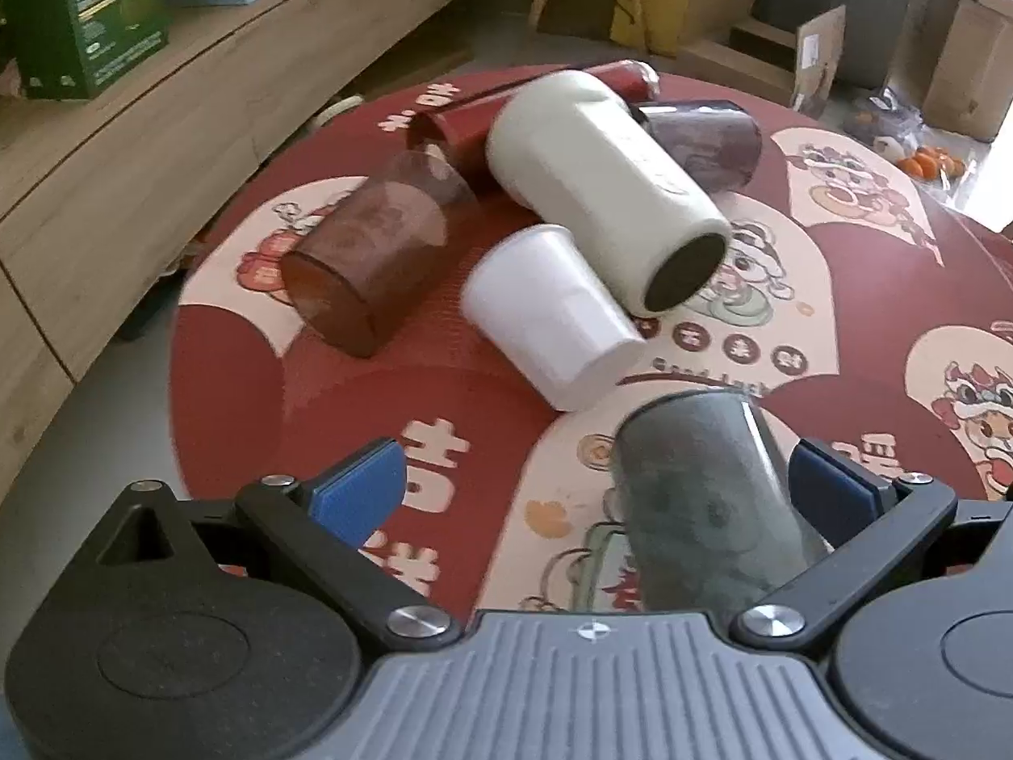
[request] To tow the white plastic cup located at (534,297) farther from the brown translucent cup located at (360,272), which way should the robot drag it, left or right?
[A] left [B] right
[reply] B
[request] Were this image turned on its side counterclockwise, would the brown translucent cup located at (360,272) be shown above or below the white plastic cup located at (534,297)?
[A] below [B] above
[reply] A
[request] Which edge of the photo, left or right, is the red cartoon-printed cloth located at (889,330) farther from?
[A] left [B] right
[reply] A
